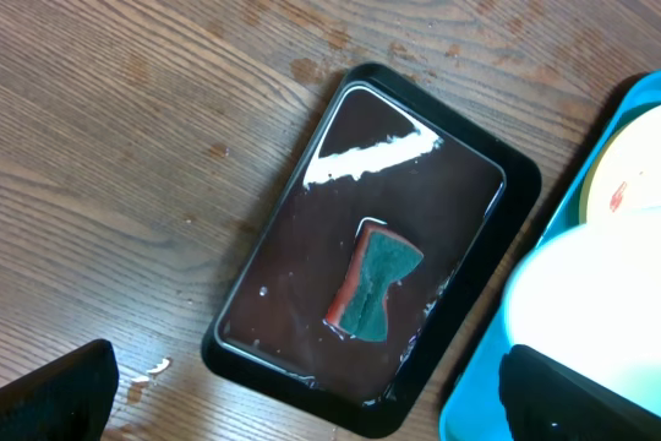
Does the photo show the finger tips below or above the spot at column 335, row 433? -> above
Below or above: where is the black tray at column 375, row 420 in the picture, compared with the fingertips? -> below
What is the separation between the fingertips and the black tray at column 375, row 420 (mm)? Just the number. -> 310
